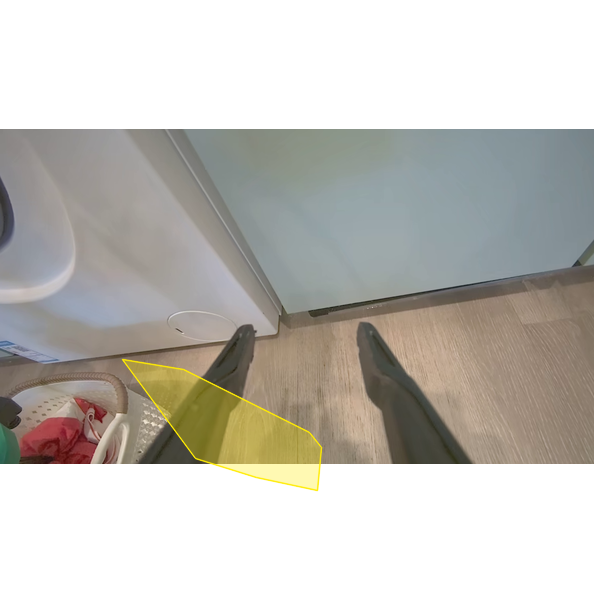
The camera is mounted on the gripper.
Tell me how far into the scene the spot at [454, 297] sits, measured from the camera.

roughly 0.435 m

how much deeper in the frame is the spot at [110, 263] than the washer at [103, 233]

roughly 0.039 m

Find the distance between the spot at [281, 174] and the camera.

roughly 0.206 m

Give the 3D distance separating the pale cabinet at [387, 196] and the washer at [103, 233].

roughly 0.276 m

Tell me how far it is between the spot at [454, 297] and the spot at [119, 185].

roughly 0.492 m

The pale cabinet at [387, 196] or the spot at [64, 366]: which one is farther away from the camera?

the spot at [64, 366]

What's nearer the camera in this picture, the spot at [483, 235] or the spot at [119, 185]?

the spot at [119, 185]

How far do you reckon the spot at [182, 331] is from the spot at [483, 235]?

roughly 0.453 m

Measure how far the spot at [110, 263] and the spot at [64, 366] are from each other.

roughly 0.497 m

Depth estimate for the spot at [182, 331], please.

roughly 0.435 m

